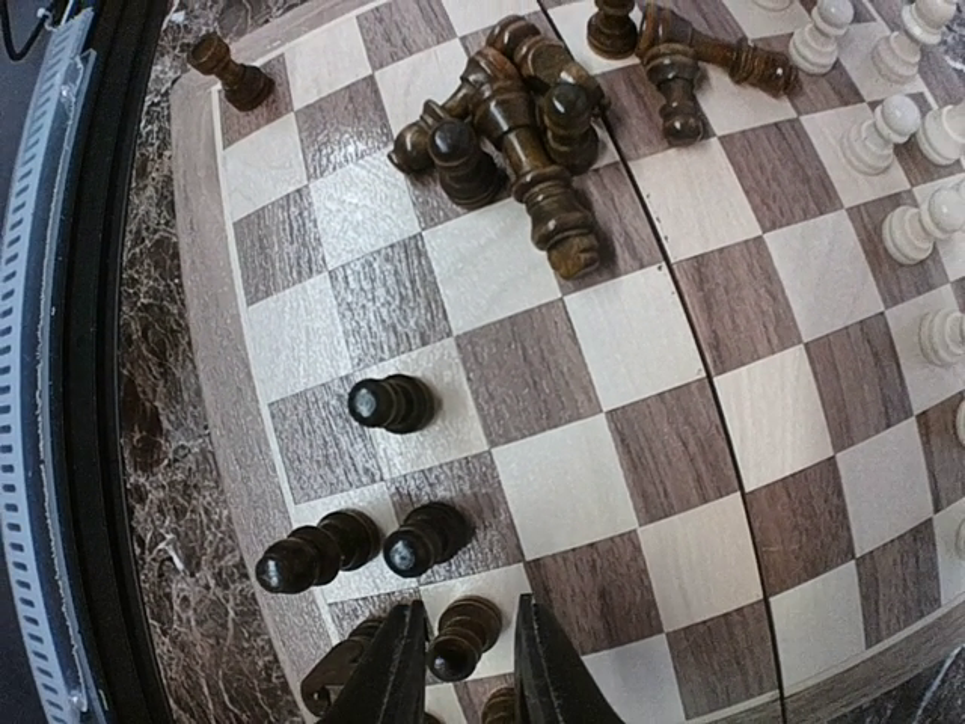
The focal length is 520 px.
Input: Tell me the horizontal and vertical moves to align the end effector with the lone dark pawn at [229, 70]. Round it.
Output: 8 cm to the left and 11 cm up, then it's aligned.
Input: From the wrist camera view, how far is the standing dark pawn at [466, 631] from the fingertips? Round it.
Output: Close to 2 cm.
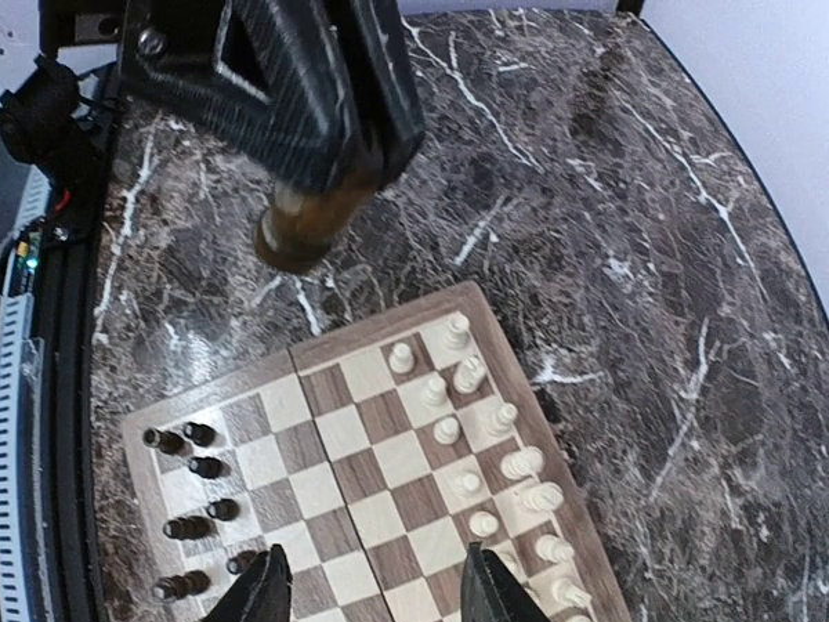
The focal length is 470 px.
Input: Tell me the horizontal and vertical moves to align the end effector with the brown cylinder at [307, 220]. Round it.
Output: 1 cm to the left and 7 cm up, then it's aligned.
